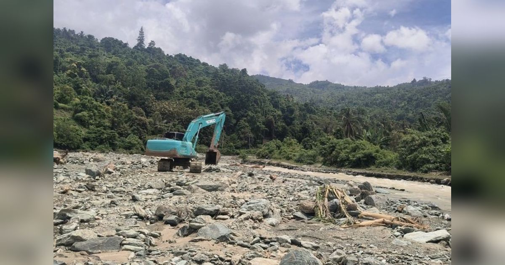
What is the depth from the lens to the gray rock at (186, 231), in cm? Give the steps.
Edges: (177, 235), (191, 227)
Actual size across the line of sight ≈ 32.8 cm
Size in the image = √((191 − 177)² + (235 − 227)²) = 16 px
Focal length ≈ 330 px
Distance = focal length × actual size ÷ size in the image = 330 × 32.8 ÷ 16 = 676.5 cm
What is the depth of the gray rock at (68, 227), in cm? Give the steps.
Edges: (59, 232), (78, 221)
Actual size across the line of sight ≈ 42.5 cm
Size in the image = √((78 − 59)² + (232 − 221)²) = 22 px
Distance = focal length × actual size ÷ size in the image = 330 × 42.5 ÷ 22 = 637.5 cm
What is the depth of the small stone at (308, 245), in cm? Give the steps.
Edges: (300, 243), (319, 247)
Actual size across the line of sight ≈ 36.5 cm
Size in the image = √((319 − 300)² + (247 − 243)²) = 19 px
Distance = focal length × actual size ÷ size in the image = 330 × 36.5 ÷ 19 = 633.9 cm
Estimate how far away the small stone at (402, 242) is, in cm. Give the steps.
Edges: (391, 241), (411, 244)
Actual size across the line of sight ≈ 38.4 cm
Size in the image = √((411 − 391)² + (244 − 241)²) = 20 px
Distance = focal length × actual size ÷ size in the image = 330 × 38.4 ÷ 20 = 633.6 cm
